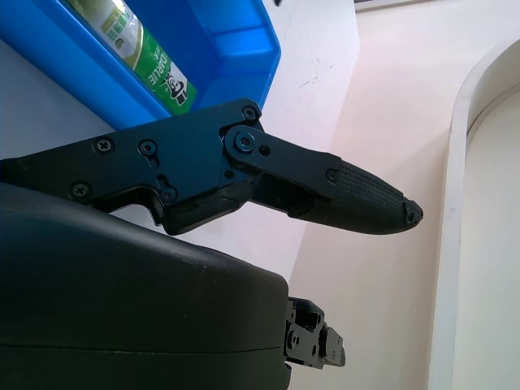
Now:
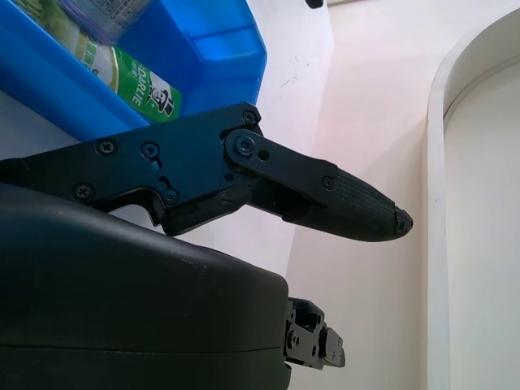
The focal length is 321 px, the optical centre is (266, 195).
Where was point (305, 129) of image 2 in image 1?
[322, 130]
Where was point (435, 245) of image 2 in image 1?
[447, 256]
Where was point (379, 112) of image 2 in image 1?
[403, 119]
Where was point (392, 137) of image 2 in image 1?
[413, 145]
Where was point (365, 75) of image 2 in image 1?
[391, 82]
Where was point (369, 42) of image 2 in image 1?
[398, 48]
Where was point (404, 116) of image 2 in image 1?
[427, 124]
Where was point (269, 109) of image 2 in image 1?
[285, 109]
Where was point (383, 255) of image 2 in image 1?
[395, 263]
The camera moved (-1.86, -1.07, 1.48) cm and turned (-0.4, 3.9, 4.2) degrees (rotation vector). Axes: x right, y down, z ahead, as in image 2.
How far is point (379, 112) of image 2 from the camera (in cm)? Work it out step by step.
Match in image 1: (403, 119)
Lens distortion: small
Corrected for the turn = (403, 119) rotated by (0.4, -3.9, -4.2) degrees = (372, 110)
Parallax in x = 372 − 379 = -7 px, too small to triangulate
Estimated depth ≈ 109.2 cm
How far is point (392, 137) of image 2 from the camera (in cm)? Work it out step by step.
Match in image 1: (413, 145)
Lens distortion: small
Corrected for the turn = (413, 145) rotated by (0.4, -3.9, -4.2) degrees = (384, 135)
Parallax in x = 384 − 392 = -8 px, too small to triangulate
Estimated depth ≈ 104.5 cm
